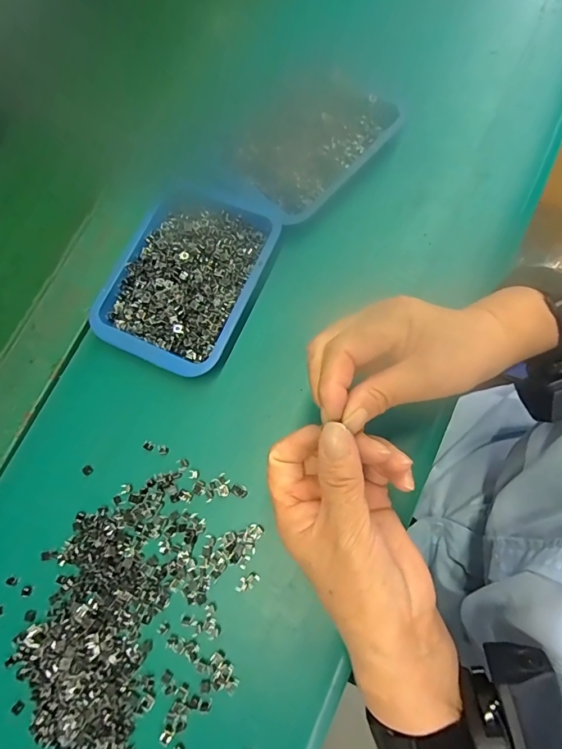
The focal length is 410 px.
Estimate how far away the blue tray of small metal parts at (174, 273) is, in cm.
34.6
